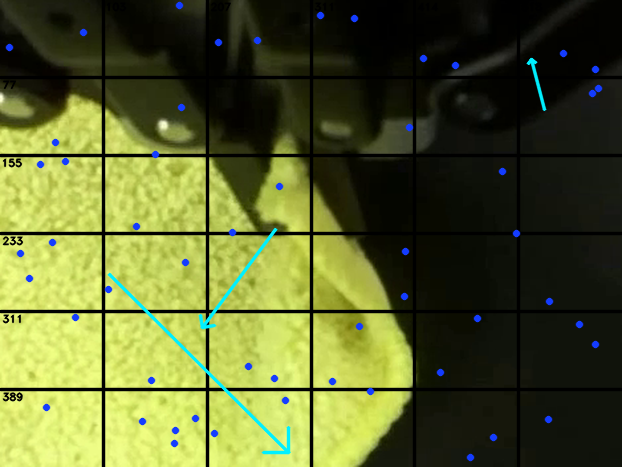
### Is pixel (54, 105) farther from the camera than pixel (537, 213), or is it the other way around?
Pixel (537, 213) is further away.

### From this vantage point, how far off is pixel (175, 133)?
I'd estimate 5.3 inches.

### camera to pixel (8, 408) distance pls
That's 7.5 inches.

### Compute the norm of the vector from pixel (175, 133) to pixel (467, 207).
Approximately 2.4 inches.

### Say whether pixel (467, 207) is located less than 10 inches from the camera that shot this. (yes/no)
Yes.

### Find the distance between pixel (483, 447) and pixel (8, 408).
Just about 3.4 inches.

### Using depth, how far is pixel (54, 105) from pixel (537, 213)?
~3.3 inches

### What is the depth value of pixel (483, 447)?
Looks like 6.7 inches.

